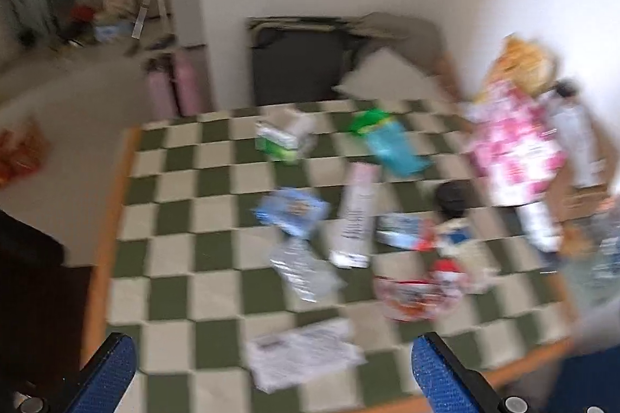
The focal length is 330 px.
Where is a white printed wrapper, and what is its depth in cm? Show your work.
Pixel: (303, 354)
Opposite edges: (249, 370), (351, 339)
Apparent size = sqrt((351 - 249)^2 + (370 - 339)^2) = 107 px
True size ≈ 15.4 cm
Depth = focal length * true size / apparent size = 330 * 15.4 / 107 = 47.5 cm
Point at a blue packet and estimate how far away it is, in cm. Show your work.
Pixel: (292, 208)
Opposite edges: (264, 196), (320, 222)
Apparent size = sqrt((320 - 264)^2 + (222 - 196)^2) = 62 px
True size ≈ 10.7 cm
Depth = focal length * true size / apparent size = 330 * 10.7 / 62 = 57.0 cm
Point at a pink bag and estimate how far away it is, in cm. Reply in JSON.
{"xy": [515, 146], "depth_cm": 51.7}
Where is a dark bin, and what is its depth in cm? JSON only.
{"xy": [298, 64], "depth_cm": 125.9}
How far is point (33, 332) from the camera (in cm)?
74.6
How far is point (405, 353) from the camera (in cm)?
45.0
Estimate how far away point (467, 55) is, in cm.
97.4
